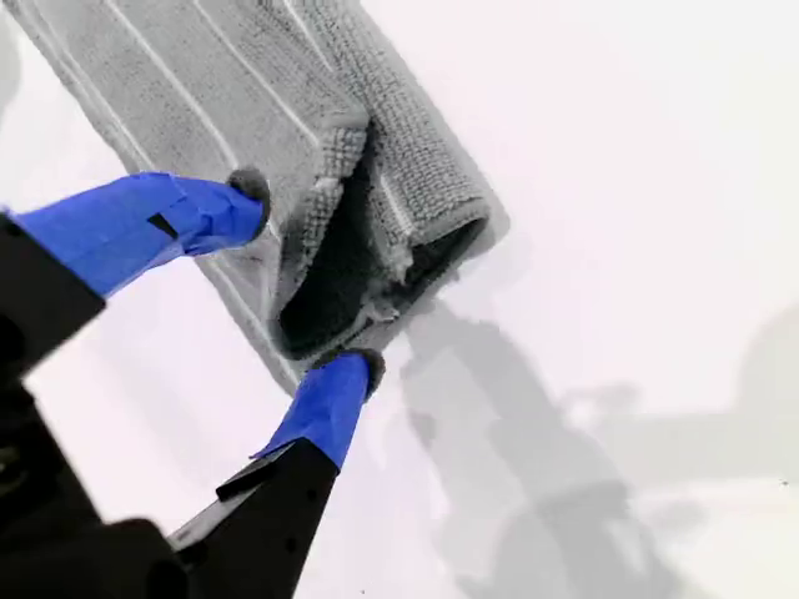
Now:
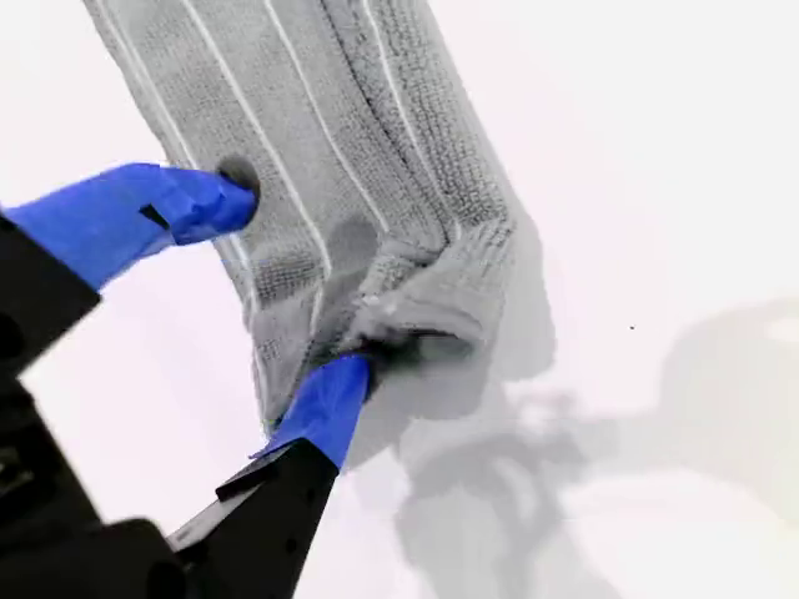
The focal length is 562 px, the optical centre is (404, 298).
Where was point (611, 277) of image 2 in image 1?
[778, 481]
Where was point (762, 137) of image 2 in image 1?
out of view
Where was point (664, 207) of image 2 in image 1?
out of view
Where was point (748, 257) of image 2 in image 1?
out of view
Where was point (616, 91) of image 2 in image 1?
[732, 283]
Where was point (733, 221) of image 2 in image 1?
out of view
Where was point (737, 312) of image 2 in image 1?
out of view
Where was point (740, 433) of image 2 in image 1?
out of view
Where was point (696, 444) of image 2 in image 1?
out of view
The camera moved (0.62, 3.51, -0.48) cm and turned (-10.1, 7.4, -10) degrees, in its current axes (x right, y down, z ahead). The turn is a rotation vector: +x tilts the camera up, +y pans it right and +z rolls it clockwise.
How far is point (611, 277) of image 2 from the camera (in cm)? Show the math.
In image 1: (778, 481)
Lens distortion: small
With the camera's turn undone = (778, 481) rotated by (10.1, -7.4, 10) degrees = (643, 417)
Disparity in y = 417 − 277 = 140 px
Pixels from centre = 417 − 298 = 119 px
Depth = (focal length × move down − pixels from centre × move ahead) / disparity = (562 × 3.51 − 119 × (-0.48)) / 140 = (1972.62 − (-57.12)) / 140 = 2029.74 / 140 = 14.5 cm
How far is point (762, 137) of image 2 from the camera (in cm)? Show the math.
In image 1: out of view, so can't triangulate
Estimated depth ≈ 12.6 cm
